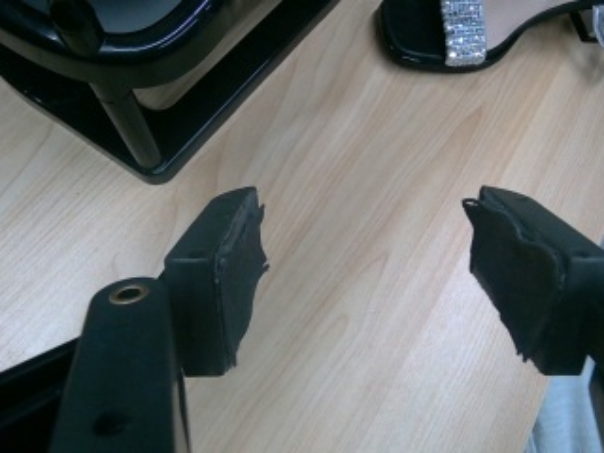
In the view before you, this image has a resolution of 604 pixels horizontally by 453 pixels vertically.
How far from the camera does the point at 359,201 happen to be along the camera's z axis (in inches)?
10.67

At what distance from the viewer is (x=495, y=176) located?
285 mm

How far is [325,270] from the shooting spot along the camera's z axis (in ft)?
0.829

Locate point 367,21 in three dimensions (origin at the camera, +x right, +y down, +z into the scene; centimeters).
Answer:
(5.4, -16.8, 33.1)

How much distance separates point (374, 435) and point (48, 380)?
0.192 m

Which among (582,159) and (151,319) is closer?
(151,319)

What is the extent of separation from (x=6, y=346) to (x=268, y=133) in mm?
193

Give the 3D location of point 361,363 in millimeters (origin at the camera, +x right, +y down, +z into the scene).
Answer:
(35, 79, 234)

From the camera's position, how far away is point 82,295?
0.240m

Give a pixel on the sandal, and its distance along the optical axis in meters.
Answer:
(484, 29), 0.292 meters

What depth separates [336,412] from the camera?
224 millimetres

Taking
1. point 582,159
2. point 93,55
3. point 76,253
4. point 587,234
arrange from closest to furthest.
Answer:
1. point 93,55
2. point 76,253
3. point 587,234
4. point 582,159

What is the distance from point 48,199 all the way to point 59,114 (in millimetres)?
56

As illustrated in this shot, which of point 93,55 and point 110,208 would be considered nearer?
point 93,55

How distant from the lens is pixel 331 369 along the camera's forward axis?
9.13 inches

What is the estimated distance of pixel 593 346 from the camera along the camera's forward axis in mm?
72

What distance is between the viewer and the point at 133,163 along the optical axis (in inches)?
10.28

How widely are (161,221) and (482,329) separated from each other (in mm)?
208
